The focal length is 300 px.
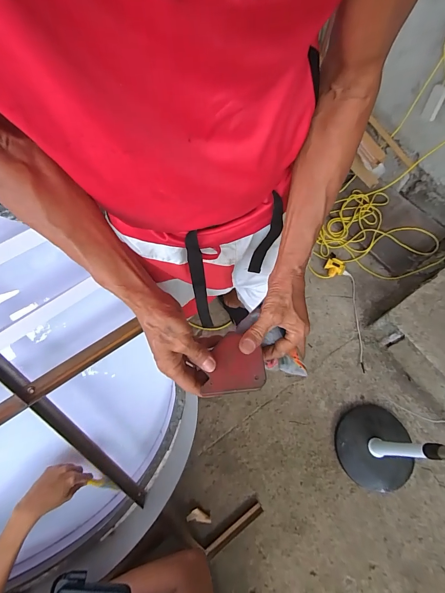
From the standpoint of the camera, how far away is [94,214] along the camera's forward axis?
35.5 cm

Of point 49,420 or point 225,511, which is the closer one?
point 49,420

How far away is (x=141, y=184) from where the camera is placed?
0.944 feet

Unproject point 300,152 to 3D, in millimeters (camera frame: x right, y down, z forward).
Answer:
(99, -182, 384)

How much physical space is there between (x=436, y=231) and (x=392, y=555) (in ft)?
4.282

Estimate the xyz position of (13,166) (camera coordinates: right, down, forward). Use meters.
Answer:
(-0.211, -0.131, 0.306)

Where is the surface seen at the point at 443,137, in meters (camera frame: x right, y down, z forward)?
(0.830, -0.597, 1.140)

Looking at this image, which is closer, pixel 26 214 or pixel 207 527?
pixel 26 214

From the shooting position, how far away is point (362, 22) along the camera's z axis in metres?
0.244

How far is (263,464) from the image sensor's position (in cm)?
108.0

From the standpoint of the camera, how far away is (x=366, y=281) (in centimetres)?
137.2

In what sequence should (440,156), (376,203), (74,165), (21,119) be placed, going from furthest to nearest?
(376,203) > (440,156) > (74,165) > (21,119)

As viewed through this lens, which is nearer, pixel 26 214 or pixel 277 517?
pixel 26 214

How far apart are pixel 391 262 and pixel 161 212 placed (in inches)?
55.24

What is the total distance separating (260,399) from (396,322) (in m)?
0.581

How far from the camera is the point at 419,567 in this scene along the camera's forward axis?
97.3cm

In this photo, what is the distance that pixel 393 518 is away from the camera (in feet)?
3.384

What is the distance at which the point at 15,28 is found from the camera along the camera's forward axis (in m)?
0.156

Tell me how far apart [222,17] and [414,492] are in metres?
1.398

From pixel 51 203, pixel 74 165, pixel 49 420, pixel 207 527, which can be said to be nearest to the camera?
pixel 74 165

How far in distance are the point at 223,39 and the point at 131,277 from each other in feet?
0.816

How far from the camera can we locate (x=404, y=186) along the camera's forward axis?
5.019 ft

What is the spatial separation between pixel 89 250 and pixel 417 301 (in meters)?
1.200
